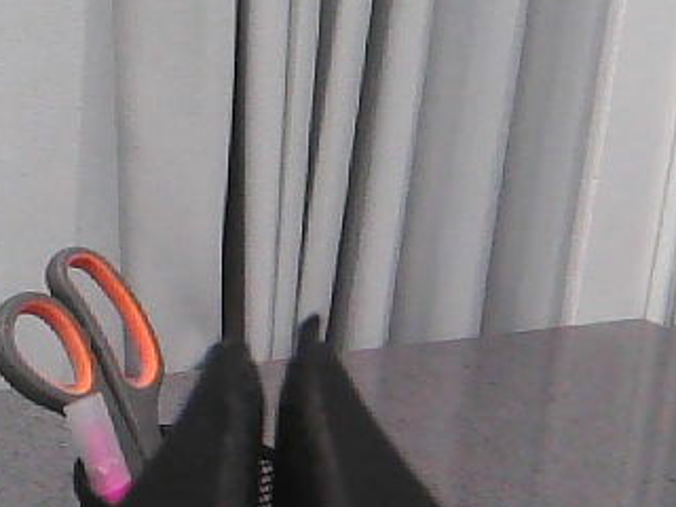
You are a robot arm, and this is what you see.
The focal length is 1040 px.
Operator: Is the spot at pixel [383, 379] nearer the camera than the spot at pixel [571, 66], or is it the reverse?
Robot: That's the spot at pixel [383, 379].
Operator: What's the camera depth reading for the spot at pixel [393, 68], in millimetres?
Robot: Roughly 850 mm from the viewpoint.
Operator: The spot at pixel [305, 184] is how far from the camera, in millimetres?
Robot: I'd say 839 mm.
